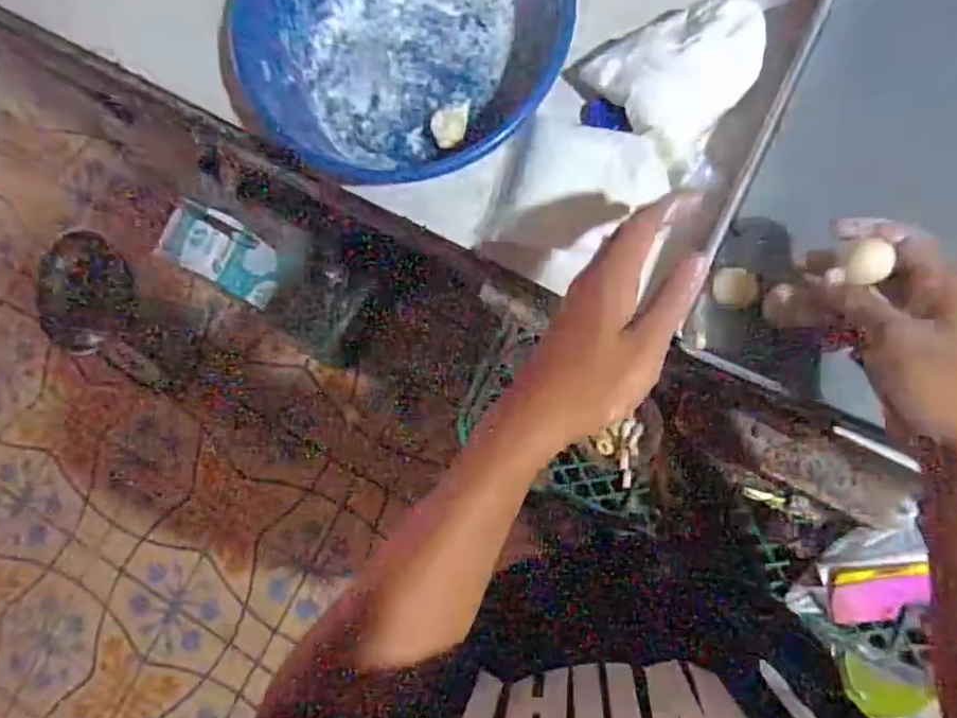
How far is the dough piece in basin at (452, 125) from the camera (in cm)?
53.9
